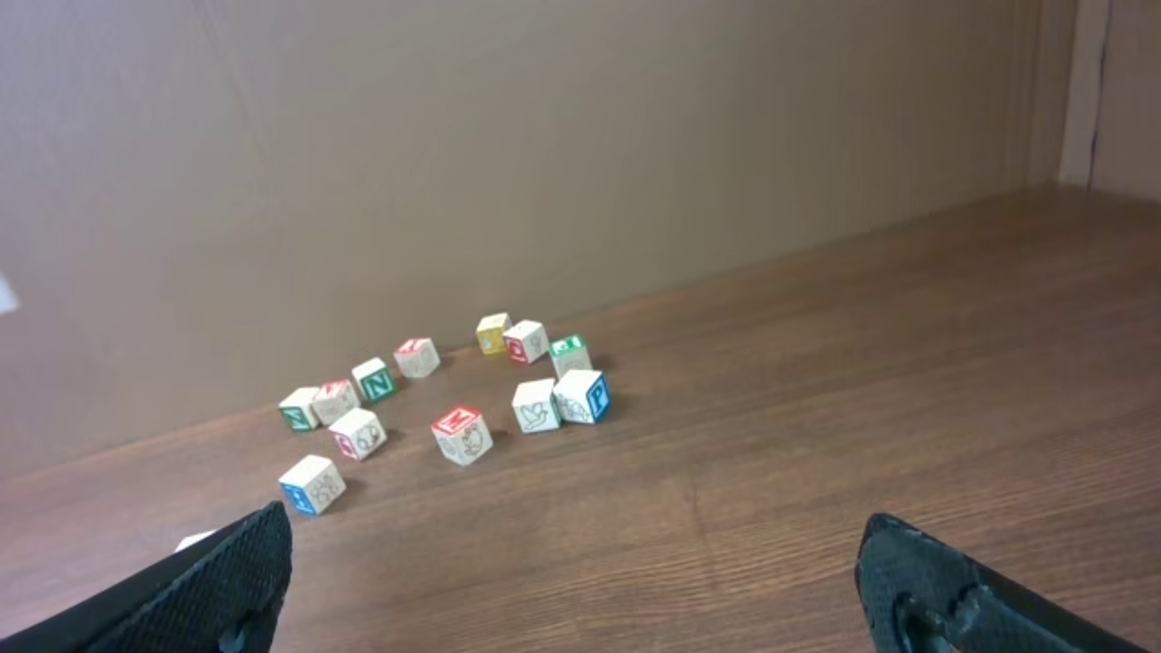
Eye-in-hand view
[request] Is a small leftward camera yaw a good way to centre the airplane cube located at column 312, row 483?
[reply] yes
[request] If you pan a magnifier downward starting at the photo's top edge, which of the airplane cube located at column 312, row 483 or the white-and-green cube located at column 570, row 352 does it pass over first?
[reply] the white-and-green cube
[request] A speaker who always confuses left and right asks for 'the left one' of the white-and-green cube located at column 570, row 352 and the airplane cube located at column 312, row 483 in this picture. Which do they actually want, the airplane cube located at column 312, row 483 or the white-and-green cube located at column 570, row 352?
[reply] the white-and-green cube
